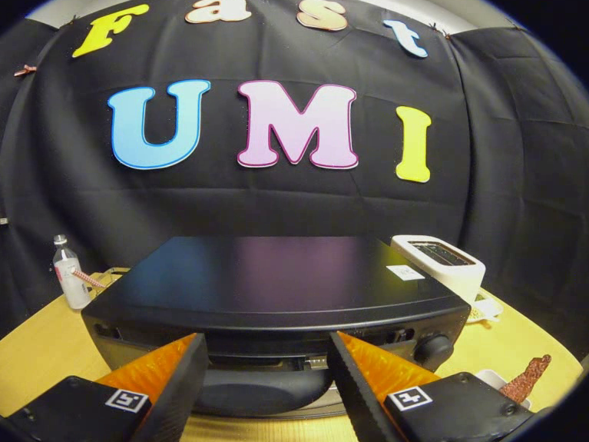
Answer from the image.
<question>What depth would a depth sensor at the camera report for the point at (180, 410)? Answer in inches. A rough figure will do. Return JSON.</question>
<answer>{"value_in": 3}</answer>
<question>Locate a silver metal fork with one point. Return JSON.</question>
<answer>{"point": null}</answer>
